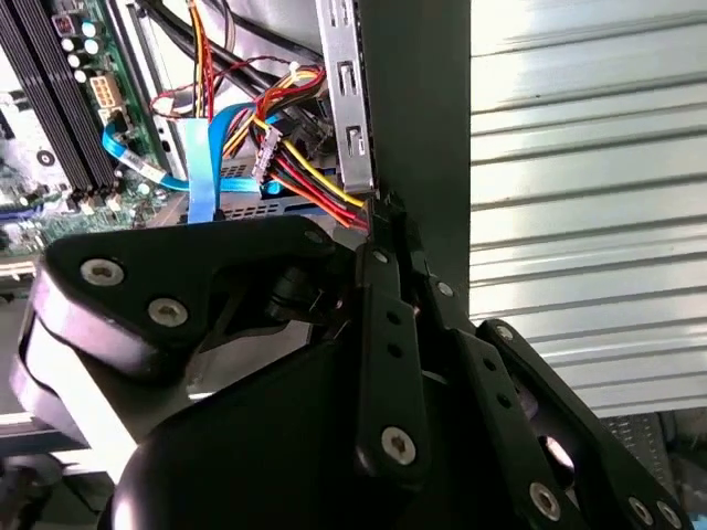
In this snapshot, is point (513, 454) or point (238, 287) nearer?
point (513, 454)

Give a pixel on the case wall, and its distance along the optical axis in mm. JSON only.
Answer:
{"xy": [414, 123], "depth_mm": 159}

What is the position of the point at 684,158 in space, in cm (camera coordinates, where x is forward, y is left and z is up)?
(34.7, -26.7, 8.4)

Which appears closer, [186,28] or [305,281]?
[305,281]

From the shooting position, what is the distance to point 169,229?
8.8 centimetres

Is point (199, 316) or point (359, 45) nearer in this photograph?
point (199, 316)

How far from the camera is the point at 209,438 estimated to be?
0.060 m

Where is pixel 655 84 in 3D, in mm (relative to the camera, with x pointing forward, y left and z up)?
(317, -223, 131)

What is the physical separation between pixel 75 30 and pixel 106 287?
0.283 meters

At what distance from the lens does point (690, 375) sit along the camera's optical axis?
1.551 feet

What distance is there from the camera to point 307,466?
2.51 inches

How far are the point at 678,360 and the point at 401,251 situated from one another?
471 millimetres

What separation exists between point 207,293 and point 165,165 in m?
0.284

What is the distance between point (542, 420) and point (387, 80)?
4.60 inches

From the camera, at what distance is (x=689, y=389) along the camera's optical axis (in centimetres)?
48.3

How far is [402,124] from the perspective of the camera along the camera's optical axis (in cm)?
15.9

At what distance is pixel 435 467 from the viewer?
7.3 centimetres

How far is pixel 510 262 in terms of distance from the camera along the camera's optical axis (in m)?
0.399
